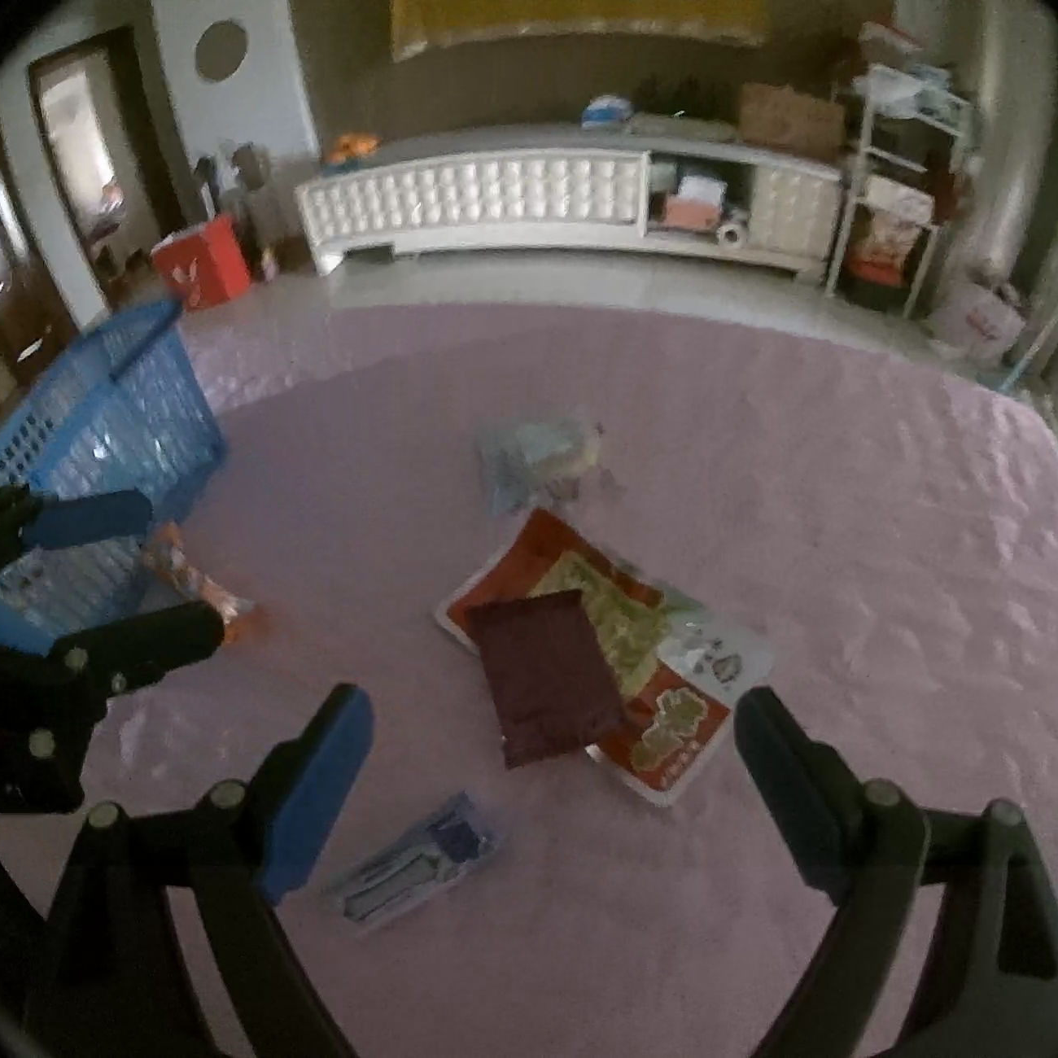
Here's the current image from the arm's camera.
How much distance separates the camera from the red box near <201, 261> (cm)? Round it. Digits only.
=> 128
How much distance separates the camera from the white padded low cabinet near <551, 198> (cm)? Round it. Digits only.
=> 119
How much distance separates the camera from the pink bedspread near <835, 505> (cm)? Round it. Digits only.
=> 26
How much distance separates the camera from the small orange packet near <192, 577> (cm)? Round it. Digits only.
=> 23
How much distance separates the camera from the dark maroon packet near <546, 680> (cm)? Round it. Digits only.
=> 21
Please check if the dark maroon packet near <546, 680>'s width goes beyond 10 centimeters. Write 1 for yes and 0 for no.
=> 0
